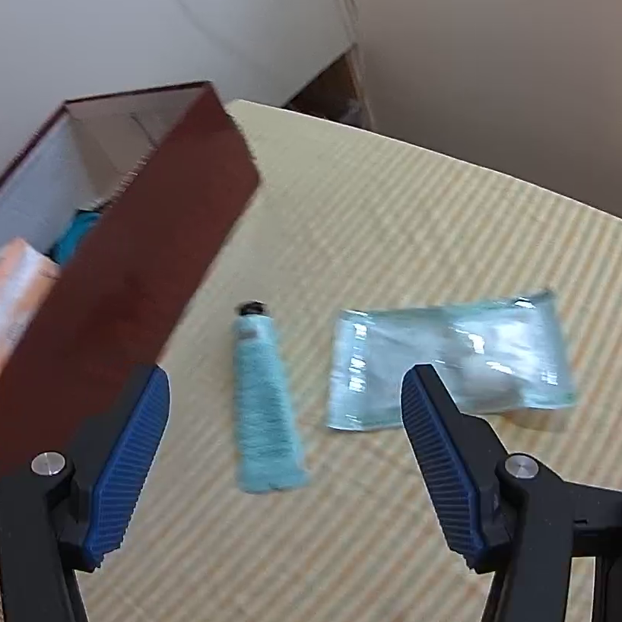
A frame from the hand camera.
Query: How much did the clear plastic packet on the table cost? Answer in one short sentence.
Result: I can't tell its price from the photo.
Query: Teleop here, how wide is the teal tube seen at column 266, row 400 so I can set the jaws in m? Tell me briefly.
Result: For the teal tube seen at column 266, row 400, the width is 0.033 meters.
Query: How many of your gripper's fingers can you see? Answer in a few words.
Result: Two fingers.
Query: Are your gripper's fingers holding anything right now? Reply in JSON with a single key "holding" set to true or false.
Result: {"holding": false}
